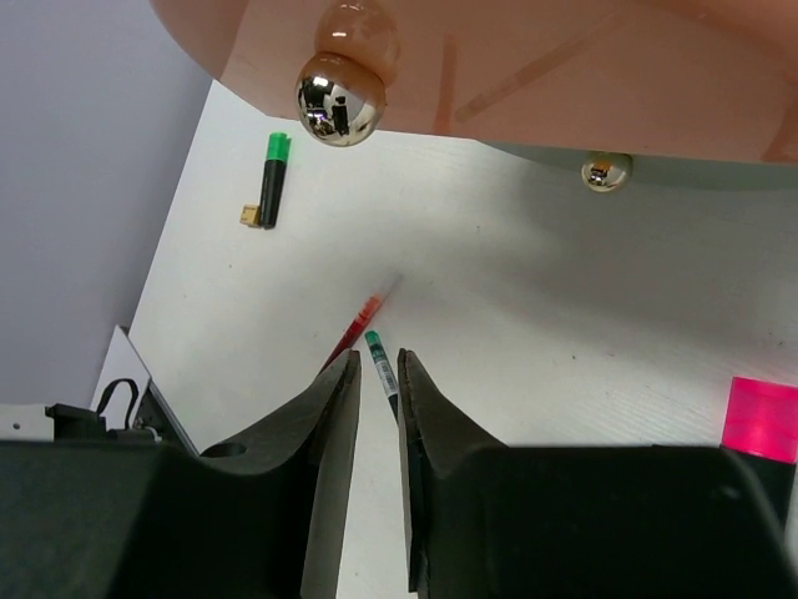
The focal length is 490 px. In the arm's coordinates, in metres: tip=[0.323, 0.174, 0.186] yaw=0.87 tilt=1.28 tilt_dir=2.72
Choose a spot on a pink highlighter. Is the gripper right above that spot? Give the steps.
Pink highlighter: at (761, 429)
Where the gripper would land: (595, 403)
Error right in the image ≈ 0.076 m
Error up in the image ≈ -0.017 m
Image right, in the arm's axes = (cos(yaw), sin(yaw)) = (cos(0.87), sin(0.87)) = (0.645, 0.764)
Image up, in the arm's axes = (-sin(yaw), cos(yaw)) = (-0.764, 0.645)
Move = error right · image right + error up · image up = 0.076 · (0.645, 0.764) + (-0.017) · (-0.764, 0.645) = (0.062, 0.047) m
New position = tip + move = (0.323, 0.174) + (0.062, 0.047) = (0.385, 0.221) m
Distance to move = √(0.062² + 0.047²) = 0.078 m
Lined up (within 0.02 m)? 0.078 ≥ 0.02, so no
